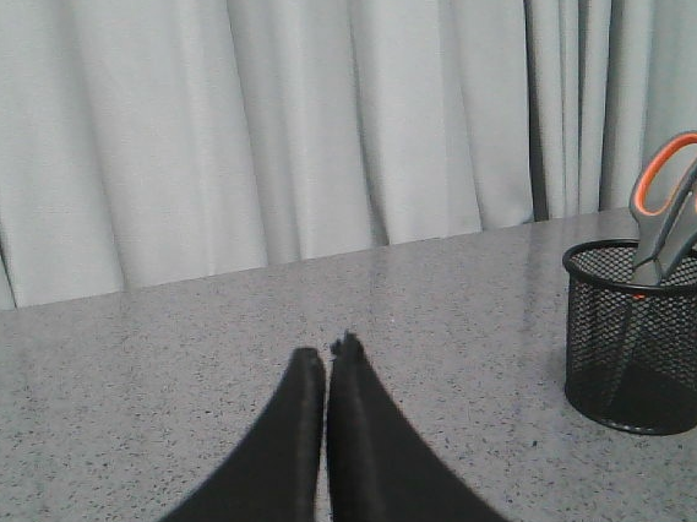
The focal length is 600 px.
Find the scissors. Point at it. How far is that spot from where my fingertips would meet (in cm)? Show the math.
Where the fingertips would meet: pixel (325, 391), depth ≈ 11.6 cm
Scissors: pixel (671, 228), depth ≈ 40.5 cm
Forward = object depth - fingertip depth = 40.5 - 11.6 = 28.9 cm
Right of the fingertips ≈ 22.9 cm
Down from the fingertips ≈ -2.7 cm
Total distance = √(forward² + right² + down²) = √(28.9² + 22.9² + (-2.7)²) = 37.0 cm
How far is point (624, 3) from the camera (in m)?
0.775
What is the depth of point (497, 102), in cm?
78.8
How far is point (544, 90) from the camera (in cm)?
78.4
